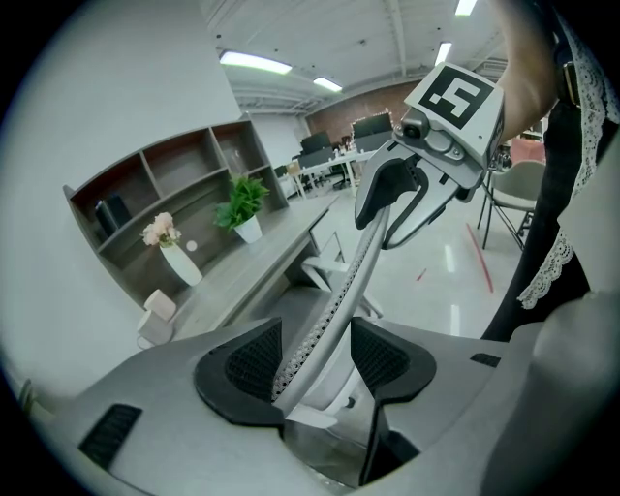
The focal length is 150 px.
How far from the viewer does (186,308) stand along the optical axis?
38.2 cm

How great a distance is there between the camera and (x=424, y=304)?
76.7 centimetres

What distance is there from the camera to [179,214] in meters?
0.52

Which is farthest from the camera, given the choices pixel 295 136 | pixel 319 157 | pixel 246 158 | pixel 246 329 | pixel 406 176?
pixel 295 136

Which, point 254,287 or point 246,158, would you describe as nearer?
point 254,287

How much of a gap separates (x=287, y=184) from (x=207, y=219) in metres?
3.91

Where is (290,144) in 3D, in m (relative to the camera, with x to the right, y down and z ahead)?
(-0.713, -3.431, 4.226)

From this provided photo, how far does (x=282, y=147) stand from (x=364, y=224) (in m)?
5.05

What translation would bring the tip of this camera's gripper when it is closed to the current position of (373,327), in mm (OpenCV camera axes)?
(26, -10, -39)

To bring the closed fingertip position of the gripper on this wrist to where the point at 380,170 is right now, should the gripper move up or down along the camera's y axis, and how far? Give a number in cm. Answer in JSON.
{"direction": "up", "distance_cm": 14.7}

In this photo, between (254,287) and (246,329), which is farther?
(254,287)

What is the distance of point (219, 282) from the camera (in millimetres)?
448

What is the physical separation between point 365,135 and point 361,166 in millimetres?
586

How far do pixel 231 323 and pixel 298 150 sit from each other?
5.53m

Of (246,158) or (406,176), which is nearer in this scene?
(406,176)

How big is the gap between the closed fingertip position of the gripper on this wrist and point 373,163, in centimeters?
17.9

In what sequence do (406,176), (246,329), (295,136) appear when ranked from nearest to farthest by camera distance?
(246,329)
(406,176)
(295,136)

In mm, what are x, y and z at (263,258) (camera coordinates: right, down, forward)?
(-159, 33, 475)

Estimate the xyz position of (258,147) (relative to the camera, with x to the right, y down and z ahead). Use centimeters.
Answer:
(-30.4, -57.3, 70.9)

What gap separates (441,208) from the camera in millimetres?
109

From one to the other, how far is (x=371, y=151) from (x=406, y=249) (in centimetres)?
179.8

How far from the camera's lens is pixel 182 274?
0.45 m

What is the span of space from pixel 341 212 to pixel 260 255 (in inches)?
80.84

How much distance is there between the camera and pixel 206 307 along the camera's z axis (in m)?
0.36

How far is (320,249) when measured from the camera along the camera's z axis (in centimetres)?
68.3

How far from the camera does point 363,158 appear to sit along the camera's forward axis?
7.162 feet

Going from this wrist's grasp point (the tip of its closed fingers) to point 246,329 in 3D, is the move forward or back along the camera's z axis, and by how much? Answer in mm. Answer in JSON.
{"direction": "back", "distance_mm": 42}
